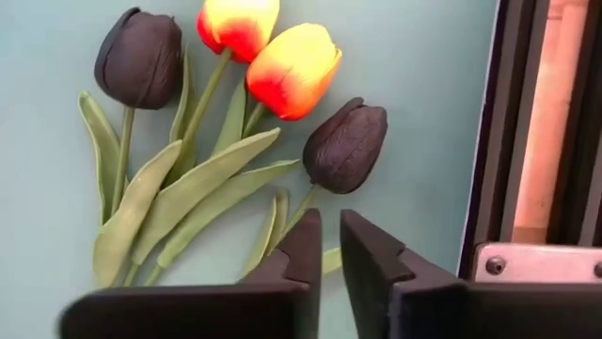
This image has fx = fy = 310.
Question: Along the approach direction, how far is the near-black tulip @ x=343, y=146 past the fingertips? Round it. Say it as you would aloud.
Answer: four centimetres

